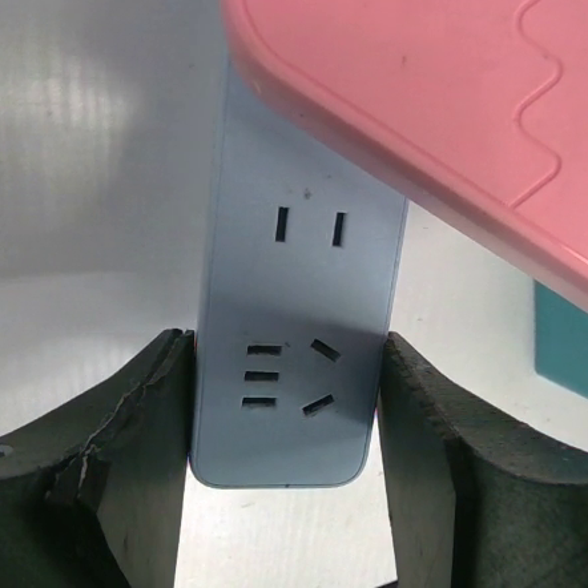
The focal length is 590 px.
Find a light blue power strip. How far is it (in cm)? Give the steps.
Position in the image: (299, 310)
Opposite edges: (205, 273), (392, 291)
Span in pixels = √((392 − 205)² + (291 − 273)²) = 188 px
True span ≈ 4.2 cm
Depth = focal length × true span ÷ span in pixels = 590 × 4.2 ÷ 188 = 13.2 cm
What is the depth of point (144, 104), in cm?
15.1
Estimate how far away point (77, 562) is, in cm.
6.6
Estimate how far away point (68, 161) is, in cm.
14.7
